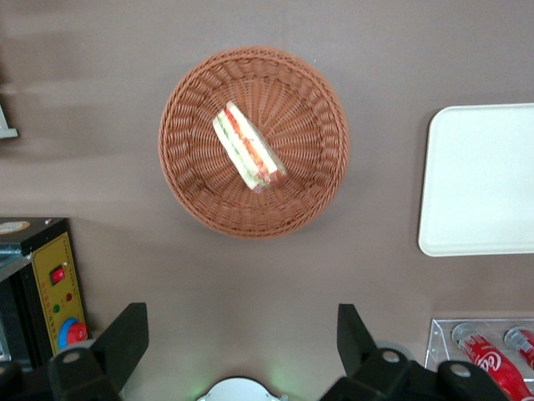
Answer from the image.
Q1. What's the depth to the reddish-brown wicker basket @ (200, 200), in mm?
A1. 544 millimetres

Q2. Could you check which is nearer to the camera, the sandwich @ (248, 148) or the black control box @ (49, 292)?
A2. the sandwich

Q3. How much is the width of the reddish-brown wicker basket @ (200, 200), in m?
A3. 0.290 metres

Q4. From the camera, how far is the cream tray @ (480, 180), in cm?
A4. 56.2 centimetres

